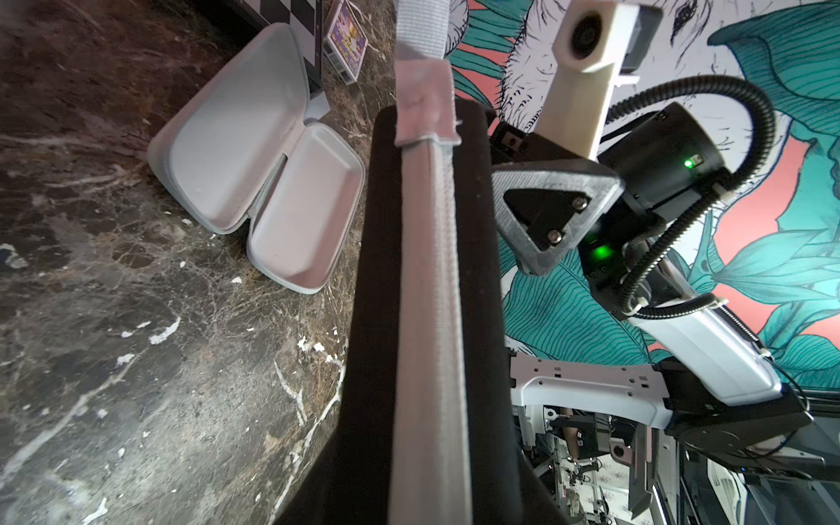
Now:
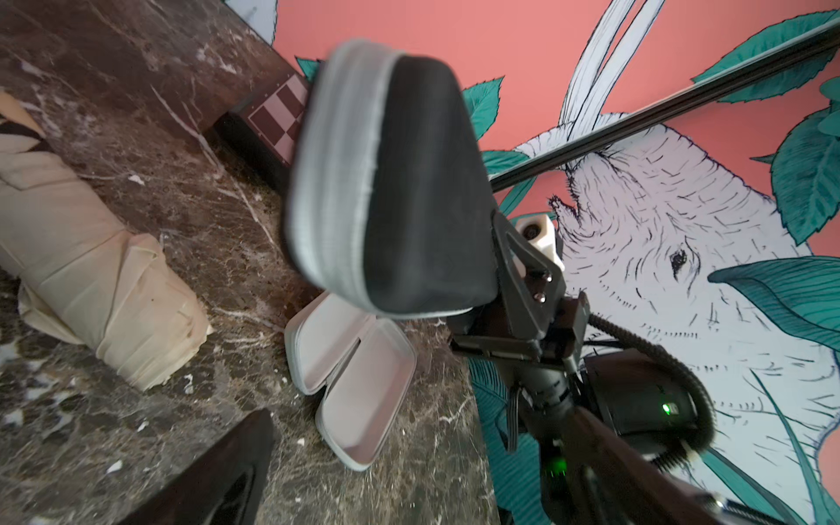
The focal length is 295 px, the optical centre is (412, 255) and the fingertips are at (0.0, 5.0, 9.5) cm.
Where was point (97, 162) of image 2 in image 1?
out of view
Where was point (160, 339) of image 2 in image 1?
out of view
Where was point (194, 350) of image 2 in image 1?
out of view
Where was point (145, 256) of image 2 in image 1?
out of view
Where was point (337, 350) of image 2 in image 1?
[256, 174]
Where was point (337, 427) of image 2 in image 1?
[276, 259]
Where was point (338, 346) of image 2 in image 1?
[255, 168]
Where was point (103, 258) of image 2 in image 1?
out of view
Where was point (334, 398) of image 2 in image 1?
[266, 229]
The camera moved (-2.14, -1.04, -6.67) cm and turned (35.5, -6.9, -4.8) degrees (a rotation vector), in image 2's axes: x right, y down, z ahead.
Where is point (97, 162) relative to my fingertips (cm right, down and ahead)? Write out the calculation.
Same point in image 1: out of view, so can't triangulate
Depth ≈ 19.6 cm
Right of the camera ≈ -21.1 cm
Down from the camera ≈ -5.7 cm
Offset = (right, down, depth) − fingertips = (-21.1, -5.7, 19.6) − (0.0, 5.0, 9.5) = (-21.1, -10.7, 10.1) cm
If I closed now, would that point be between the fingertips? no
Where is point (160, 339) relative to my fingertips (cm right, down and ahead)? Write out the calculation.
Same point in image 1: out of view, so can't triangulate
Depth ≈ 16.8 cm
Right of the camera ≈ -14.4 cm
Down from the camera ≈ 4.5 cm
Offset = (right, down, depth) − fingertips = (-14.4, 4.5, 16.8) − (0.0, 5.0, 9.5) = (-14.4, -0.5, 7.3) cm
If I closed now, would that point be between the fingertips? no
